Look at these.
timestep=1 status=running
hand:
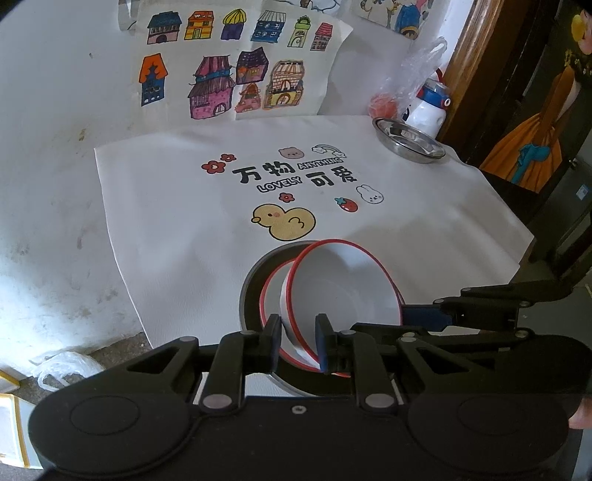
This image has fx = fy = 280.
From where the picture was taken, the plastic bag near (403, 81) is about 49.7 cm away.
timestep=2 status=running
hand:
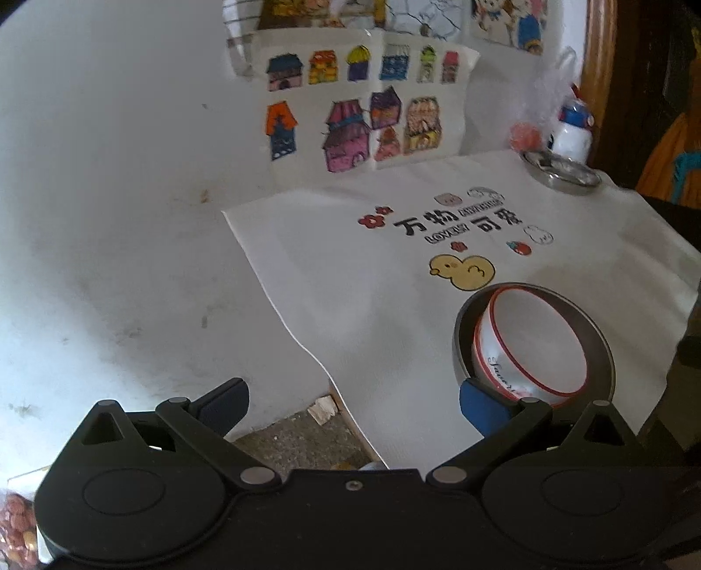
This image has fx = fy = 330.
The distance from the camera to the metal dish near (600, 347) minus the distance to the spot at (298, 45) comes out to -12.4 cm.
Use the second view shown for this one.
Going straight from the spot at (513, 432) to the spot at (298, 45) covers 44.6 cm.
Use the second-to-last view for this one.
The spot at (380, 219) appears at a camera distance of 35.5 cm.
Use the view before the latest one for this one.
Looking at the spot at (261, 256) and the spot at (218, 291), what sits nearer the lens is the spot at (218, 291).
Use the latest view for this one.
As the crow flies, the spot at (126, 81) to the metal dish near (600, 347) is 52.6 cm.
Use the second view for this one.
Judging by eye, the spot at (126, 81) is 23.7 cm from the camera.
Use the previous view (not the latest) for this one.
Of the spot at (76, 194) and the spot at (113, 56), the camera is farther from the spot at (76, 194).
